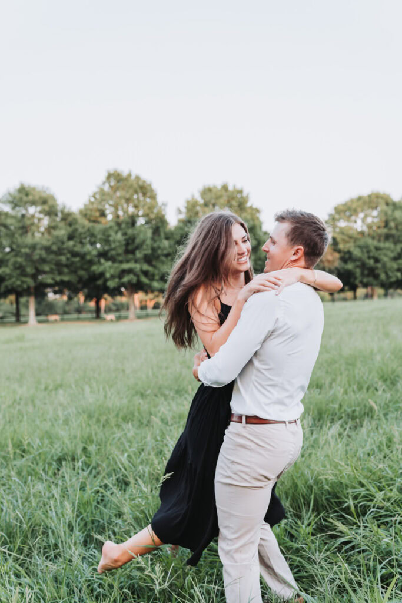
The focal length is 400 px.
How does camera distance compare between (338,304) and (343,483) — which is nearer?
(343,483)

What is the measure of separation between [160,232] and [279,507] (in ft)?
121

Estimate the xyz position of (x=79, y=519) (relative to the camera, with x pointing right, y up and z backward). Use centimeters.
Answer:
(-78, -139, -255)

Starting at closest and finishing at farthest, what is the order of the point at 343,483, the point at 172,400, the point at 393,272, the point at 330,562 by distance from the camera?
the point at 330,562 → the point at 343,483 → the point at 172,400 → the point at 393,272

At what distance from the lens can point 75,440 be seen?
11.8 feet

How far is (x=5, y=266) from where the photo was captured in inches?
1346

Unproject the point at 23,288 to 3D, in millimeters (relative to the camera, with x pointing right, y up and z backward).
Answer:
(-15275, 1138, -34375)

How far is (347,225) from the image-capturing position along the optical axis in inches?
2045

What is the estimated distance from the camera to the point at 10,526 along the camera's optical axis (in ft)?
8.31

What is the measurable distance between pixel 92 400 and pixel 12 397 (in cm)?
142

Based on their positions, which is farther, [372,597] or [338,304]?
[338,304]

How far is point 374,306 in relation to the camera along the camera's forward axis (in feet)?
71.4

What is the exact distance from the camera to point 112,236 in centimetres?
3547

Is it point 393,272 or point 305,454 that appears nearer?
point 305,454

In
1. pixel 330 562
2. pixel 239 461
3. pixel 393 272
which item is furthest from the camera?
pixel 393 272

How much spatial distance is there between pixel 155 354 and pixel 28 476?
5.62m

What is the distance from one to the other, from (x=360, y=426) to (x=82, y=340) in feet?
39.5

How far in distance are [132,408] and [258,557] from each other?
2.83 m

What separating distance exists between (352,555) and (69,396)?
158 inches

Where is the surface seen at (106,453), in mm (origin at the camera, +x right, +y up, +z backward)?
(-797, -1279, -3363)

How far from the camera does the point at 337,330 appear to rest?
10039 millimetres

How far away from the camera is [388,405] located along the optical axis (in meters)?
3.88

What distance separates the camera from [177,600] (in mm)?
1944
